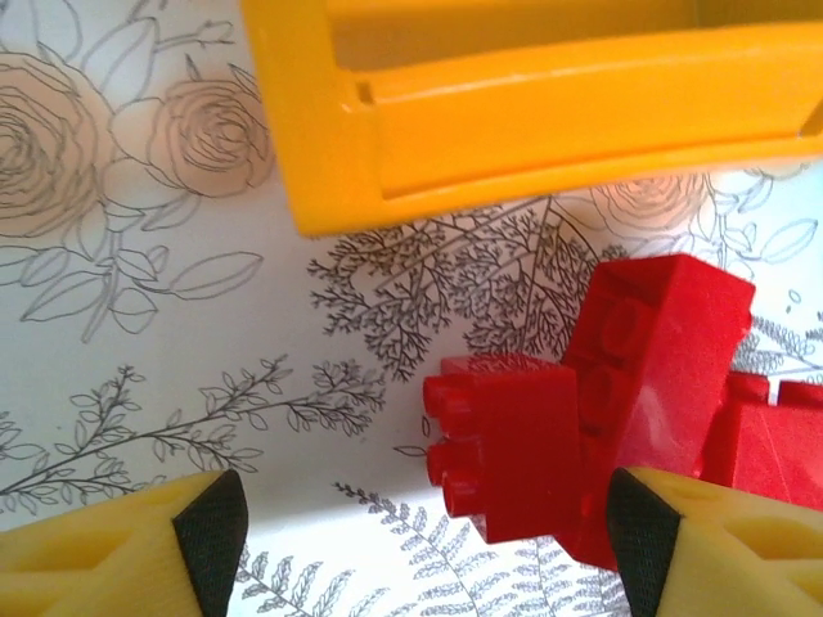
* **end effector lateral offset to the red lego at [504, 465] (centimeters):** right: 1.5
